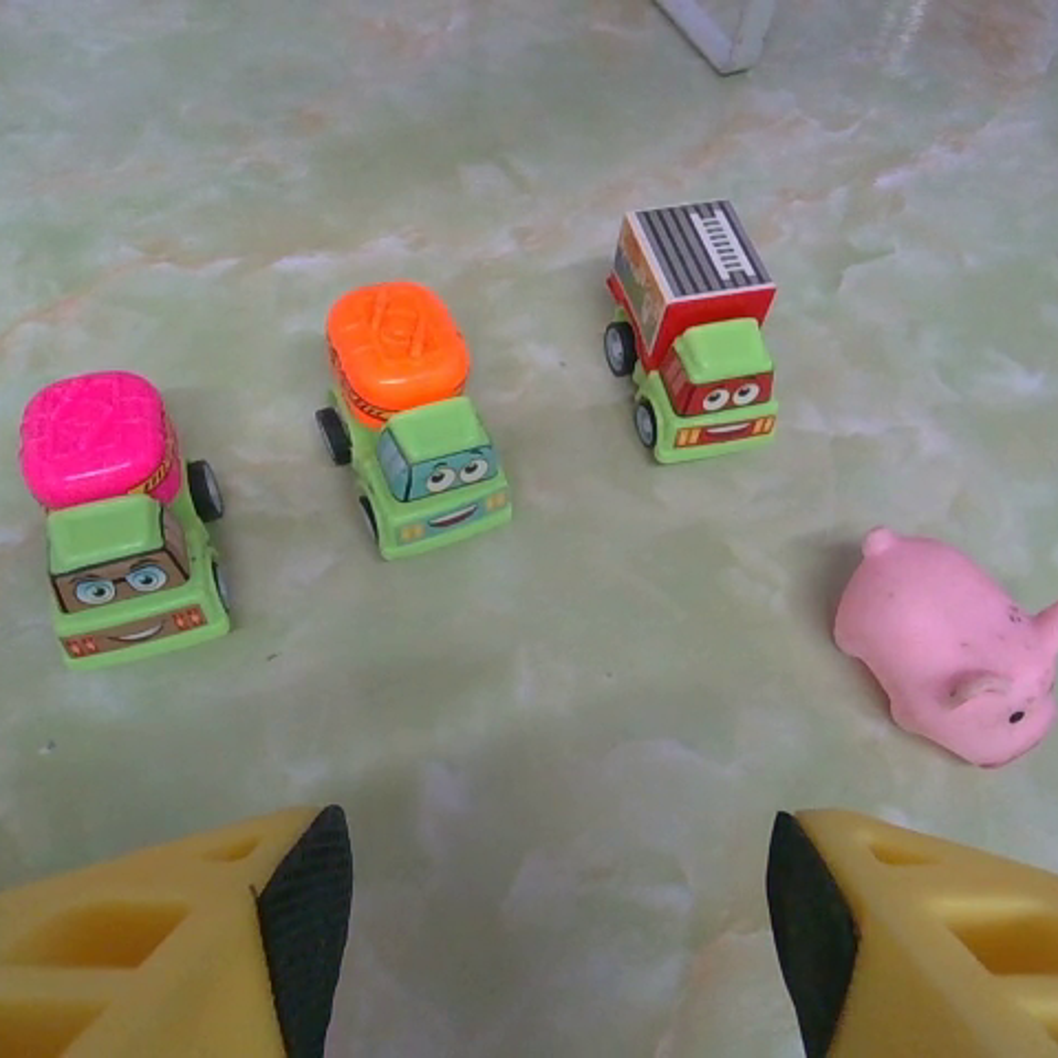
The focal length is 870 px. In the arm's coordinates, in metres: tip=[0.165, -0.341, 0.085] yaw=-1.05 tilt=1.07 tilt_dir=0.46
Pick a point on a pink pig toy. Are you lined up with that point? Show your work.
Pink pig toy: at (962, 662)
Spot straight below the gripper: (517, 899)
Offset right in the image ≈ 0.078 m
Offset up in the image ≈ 0.040 m
Image right, in the arm's axes = (cos(yaw), sin(yaw)) = (cos(-1.05), sin(-1.05)) = (0.498, -0.867)
Image up, in the arm's axes = (-sin(yaw), cos(yaw)) = (0.867, 0.498)
Move = offset right × image right + offset up × image up = 0.078 × (0.498, -0.867) + 0.040 × (0.867, 0.498) = (0.074, -0.048) m
Target = tip + move = (0.165, -0.341) + (0.074, -0.048) = (0.239, -0.389) m
Distance to move = √(0.074² + (-0.048)²) = 0.088 m
Lined up (within 0.02 m)? 0.088 ≥ 0.02, so no
